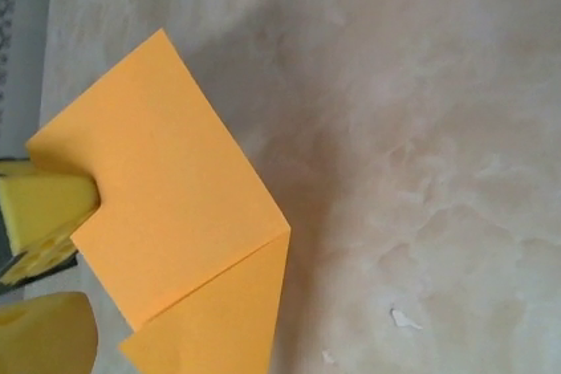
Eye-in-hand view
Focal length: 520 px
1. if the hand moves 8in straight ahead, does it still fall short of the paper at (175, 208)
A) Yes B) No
B)
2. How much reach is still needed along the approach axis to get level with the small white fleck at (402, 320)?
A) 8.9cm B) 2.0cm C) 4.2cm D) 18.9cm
A)
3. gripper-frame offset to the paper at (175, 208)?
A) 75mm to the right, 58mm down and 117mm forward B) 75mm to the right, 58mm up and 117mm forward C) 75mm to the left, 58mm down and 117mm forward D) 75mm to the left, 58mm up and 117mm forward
C)
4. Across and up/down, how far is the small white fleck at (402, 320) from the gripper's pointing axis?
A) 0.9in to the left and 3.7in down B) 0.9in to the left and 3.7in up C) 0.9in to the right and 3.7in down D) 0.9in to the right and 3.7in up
C)
